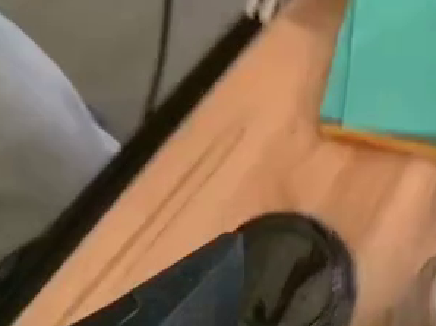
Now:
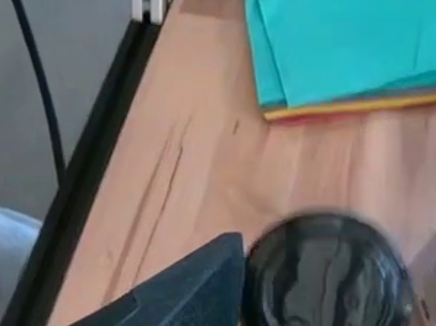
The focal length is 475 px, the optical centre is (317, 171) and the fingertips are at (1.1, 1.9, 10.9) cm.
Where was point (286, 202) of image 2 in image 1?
[311, 208]
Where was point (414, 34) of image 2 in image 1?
out of view
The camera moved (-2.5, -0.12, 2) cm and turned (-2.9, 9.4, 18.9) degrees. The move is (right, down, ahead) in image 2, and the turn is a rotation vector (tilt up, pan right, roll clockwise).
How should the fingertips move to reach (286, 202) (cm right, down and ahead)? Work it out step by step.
In image 1: (311, 208)
Lens distortion: small
Corrected for the turn = (311, 208) rotated by (2.9, -9.4, -18.9) degrees = (242, 197)
Shift in x = 242 − 286 = -44 px
Pixels from centre = 242 − 317 = -75 px
Depth = (focal length × move right − pixels from centre × move ahead) ÷ shift = (475 × (-2.5) − (-75) × 2) ÷ (-44) = (-1187.5 − (-150)) ÷ (-44) = -1037.5 ÷ (-44) = 23.6 cm
Right of the camera = (x − centre x) × depth ÷ focal length = (286 − 317) × 23.6 ÷ 475 = -1.5 cm
Down from the camera = (y − centre y) × depth ÷ focal length = (202 − 171) × 23.6 ÷ 475 = 1.5 cm
Offset = (right, down, depth) − fingertips = (-1.5, 1.5, 23.6) − (1.1, 1.9, 10.9) = (-2.6, -0.4, 12.7) cm
Between the fingers? no
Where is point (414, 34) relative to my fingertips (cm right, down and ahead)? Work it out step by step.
In image 1: out of view, so can't triangulate
Estimated depth ≈ 26.3 cm
Right of the camera = (x − centre x) × depth ÷ focal length = (414 − 317) × 26.3 ÷ 475 = 5.4 cm
Down from the camera = (y − centre y) × depth ÷ focal length = (34 − 171) × 26.3 ÷ 475 = -7.6 cm
Offset = (right, down, depth) − fingertips = (5.4, -7.6, 26.3) − (1.1, 1.9, 10.9) = (4.3, -9.5, 15.4) cm
Between the fingers? no
